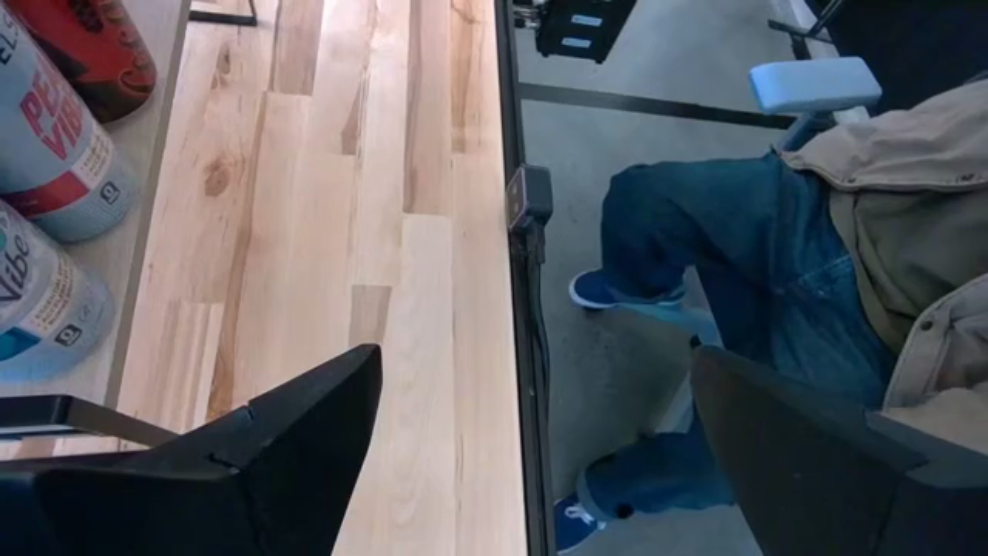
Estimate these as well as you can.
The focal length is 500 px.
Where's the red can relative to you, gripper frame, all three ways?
19.4 cm to the left, 8.5 cm up, 14.7 cm forward

